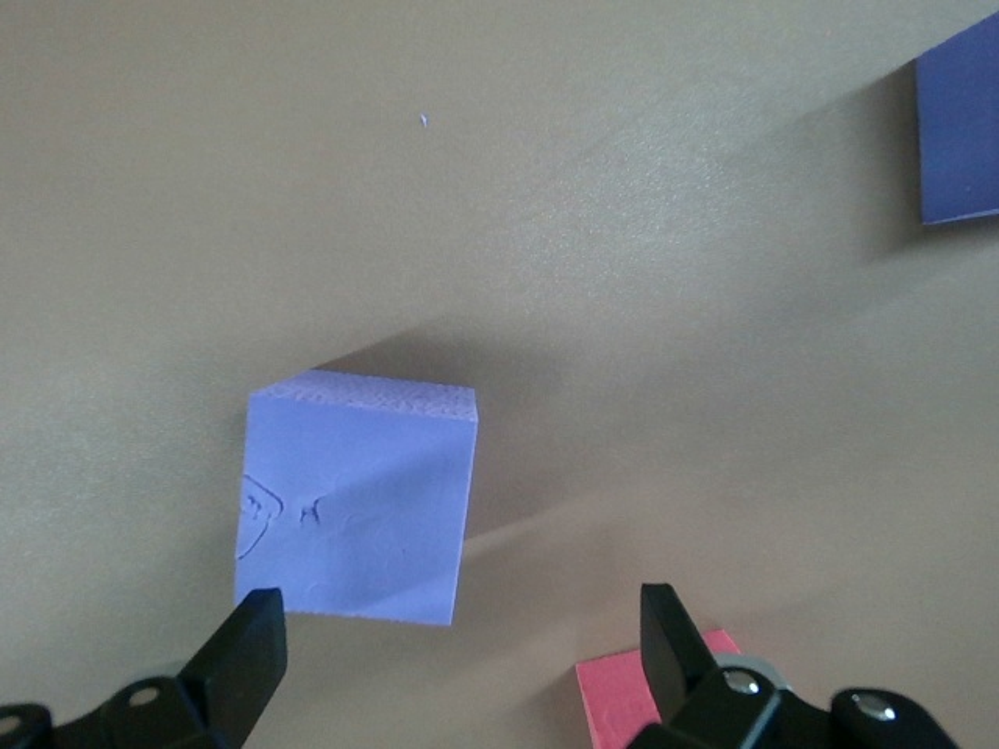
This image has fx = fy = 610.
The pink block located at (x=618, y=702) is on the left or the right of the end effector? right
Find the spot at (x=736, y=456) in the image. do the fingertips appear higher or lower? lower
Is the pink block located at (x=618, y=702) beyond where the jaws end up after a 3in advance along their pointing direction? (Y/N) N
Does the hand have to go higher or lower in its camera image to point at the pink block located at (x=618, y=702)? down
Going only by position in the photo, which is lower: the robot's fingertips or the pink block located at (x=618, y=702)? the pink block located at (x=618, y=702)
